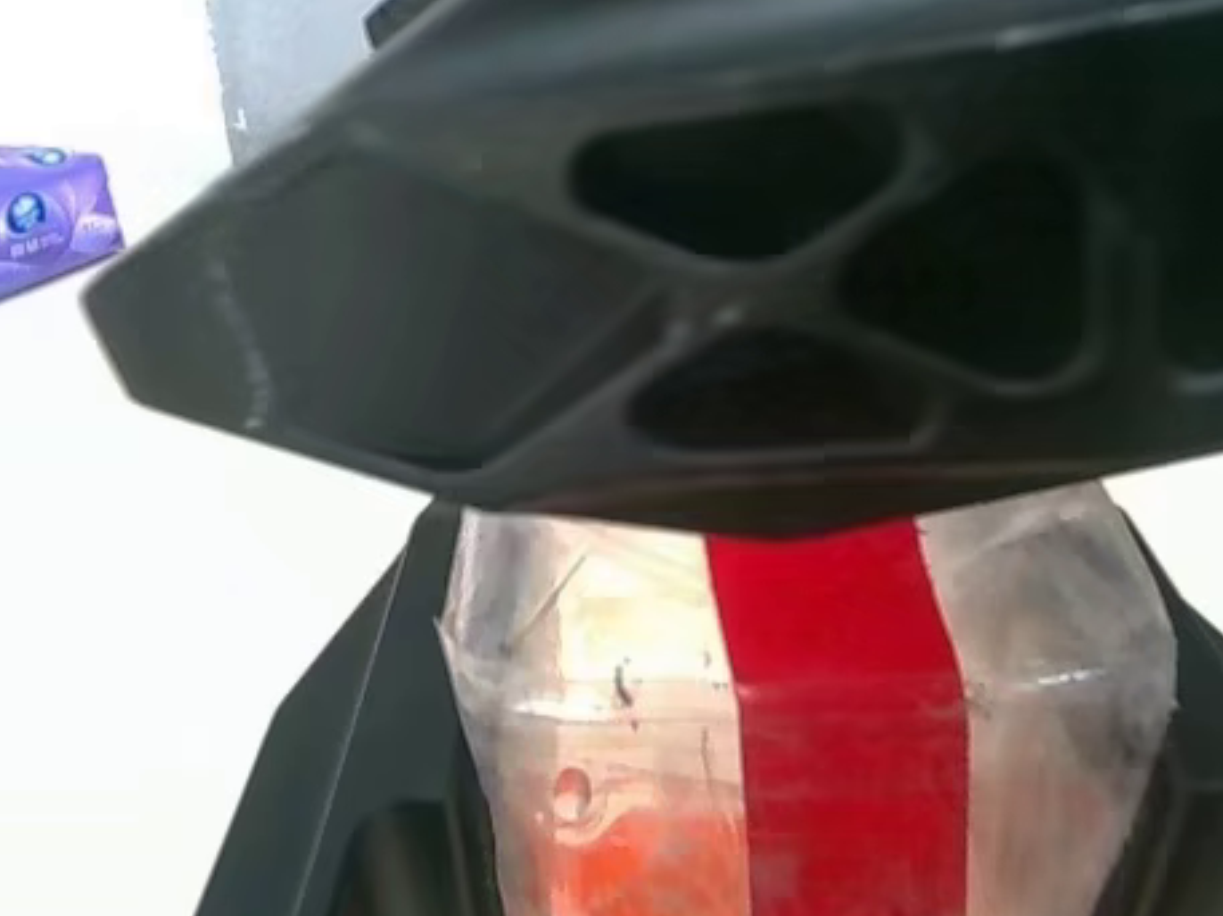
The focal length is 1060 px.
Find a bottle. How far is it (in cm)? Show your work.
Position in the image: (812, 786)
Opposite edges: (484, 781), (1157, 752)
Size in the image = sqrt((1157 - 484)^2 + (781 - 752)^2) = 674 px
Real size ≈ 3.9 cm
Distance from the camera = focal length * real size / size in the image = 1060 * 3.9 / 674 = 6.1 cm
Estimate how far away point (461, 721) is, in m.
0.062
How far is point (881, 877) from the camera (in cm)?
6.3
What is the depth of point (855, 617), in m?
0.062
